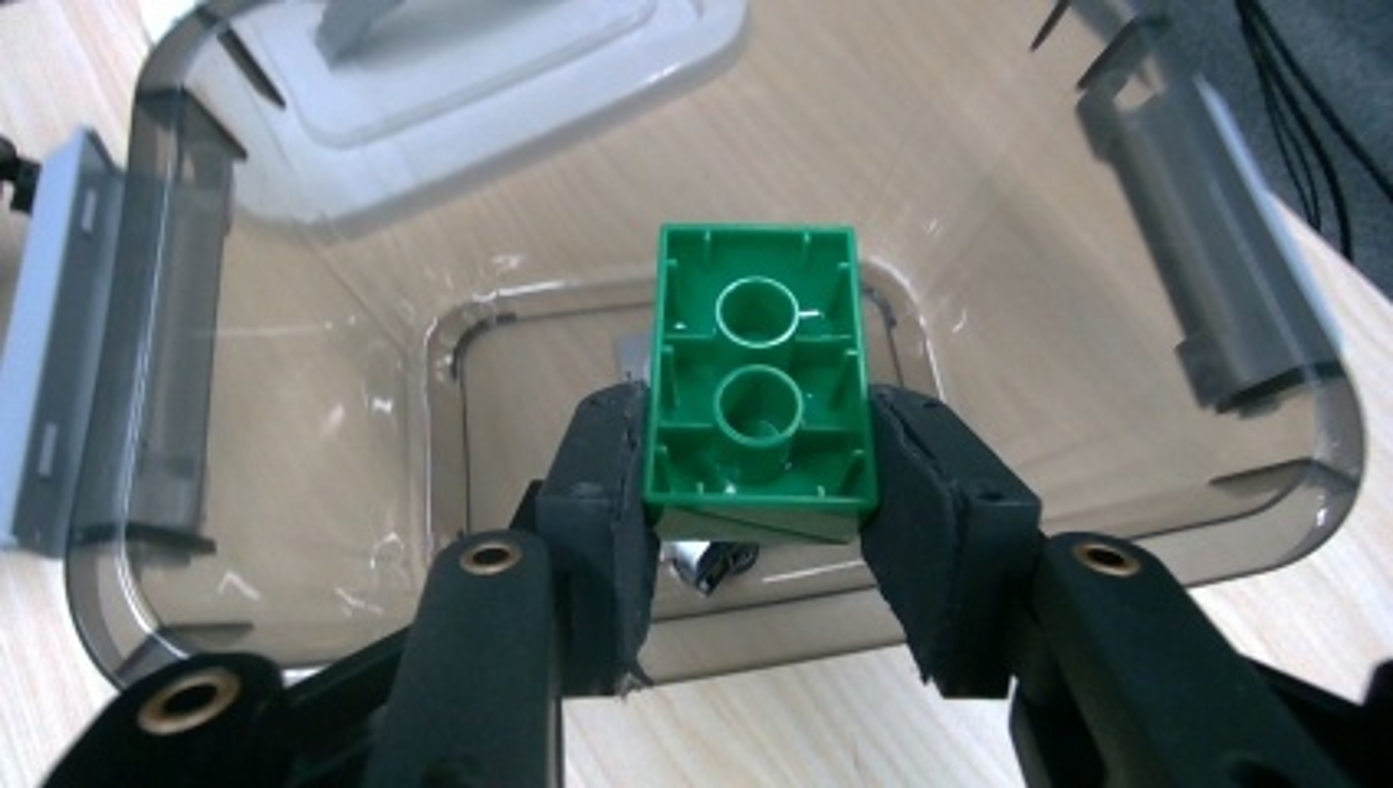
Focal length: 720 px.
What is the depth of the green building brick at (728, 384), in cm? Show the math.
True size: about 2.8 cm
Edge pixels: (648, 384), (865, 384)
Size in the image = 865 - 648 = 217 px
Distance from the camera = focal length * true size / size in the image = 720 * 2.8 / 217 = 9.3 cm
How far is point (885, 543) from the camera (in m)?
0.087
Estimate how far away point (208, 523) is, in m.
0.137
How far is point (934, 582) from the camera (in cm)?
7.5
